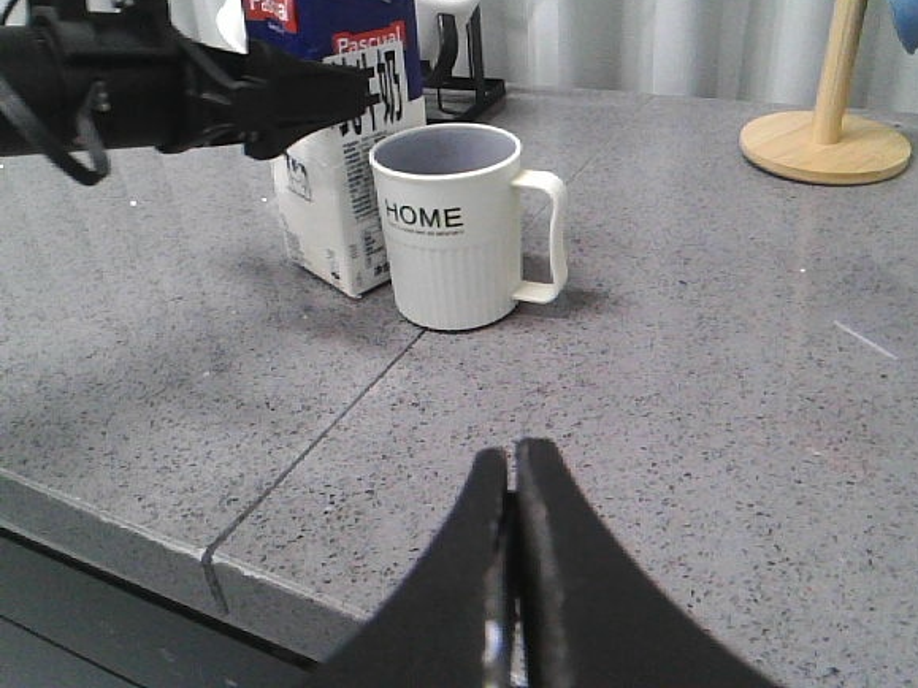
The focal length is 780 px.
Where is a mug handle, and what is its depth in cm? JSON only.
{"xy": [544, 181], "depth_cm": 41.0}
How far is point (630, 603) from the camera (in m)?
0.073
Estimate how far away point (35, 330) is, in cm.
46.4
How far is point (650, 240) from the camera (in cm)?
52.7
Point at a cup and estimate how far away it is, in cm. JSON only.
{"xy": [449, 179], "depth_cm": 39.1}
